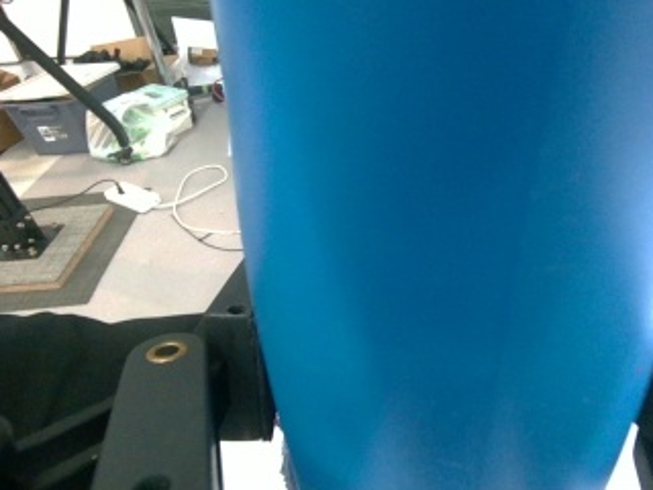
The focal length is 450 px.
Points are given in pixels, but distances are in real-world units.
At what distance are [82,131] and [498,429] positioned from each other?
2949 millimetres

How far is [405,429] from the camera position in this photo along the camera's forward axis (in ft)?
0.181

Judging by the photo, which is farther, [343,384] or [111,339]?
[111,339]

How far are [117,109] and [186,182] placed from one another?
2.728 ft

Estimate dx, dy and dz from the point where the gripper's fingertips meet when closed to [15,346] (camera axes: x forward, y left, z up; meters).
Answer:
(0.214, 0.233, -0.064)

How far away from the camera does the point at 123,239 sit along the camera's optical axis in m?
1.796

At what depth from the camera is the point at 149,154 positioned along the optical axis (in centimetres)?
255.8

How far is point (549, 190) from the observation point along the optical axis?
0.129 ft

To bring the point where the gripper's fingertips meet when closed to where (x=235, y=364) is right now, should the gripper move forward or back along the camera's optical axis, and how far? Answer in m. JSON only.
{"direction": "back", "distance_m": 0.030}

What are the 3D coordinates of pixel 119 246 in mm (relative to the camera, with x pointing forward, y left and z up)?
(1759, 783, -4)

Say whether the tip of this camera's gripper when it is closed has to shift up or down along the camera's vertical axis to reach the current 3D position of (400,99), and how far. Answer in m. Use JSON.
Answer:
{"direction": "up", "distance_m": 0.019}

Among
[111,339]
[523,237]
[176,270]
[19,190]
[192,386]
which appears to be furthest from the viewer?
[19,190]

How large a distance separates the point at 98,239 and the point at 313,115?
197.7cm

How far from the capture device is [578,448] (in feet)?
0.188

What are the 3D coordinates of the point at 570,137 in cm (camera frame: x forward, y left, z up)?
(3.7, -2.1, 0.9)

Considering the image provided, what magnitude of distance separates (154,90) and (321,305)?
10.568ft

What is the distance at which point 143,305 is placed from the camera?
57.65 inches

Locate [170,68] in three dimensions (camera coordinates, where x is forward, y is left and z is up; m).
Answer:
(3.552, 1.203, 1.372)

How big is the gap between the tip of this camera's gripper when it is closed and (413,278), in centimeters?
6.7

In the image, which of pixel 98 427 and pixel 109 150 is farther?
pixel 109 150

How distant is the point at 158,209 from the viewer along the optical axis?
6.465ft

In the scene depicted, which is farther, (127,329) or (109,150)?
(109,150)

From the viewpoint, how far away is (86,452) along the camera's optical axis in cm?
7.1

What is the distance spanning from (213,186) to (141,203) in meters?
0.306

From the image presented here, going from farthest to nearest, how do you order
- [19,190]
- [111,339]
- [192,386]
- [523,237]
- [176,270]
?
1. [19,190]
2. [176,270]
3. [111,339]
4. [192,386]
5. [523,237]

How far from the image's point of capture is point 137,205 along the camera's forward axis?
6.519 feet

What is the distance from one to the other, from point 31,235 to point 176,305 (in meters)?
0.709
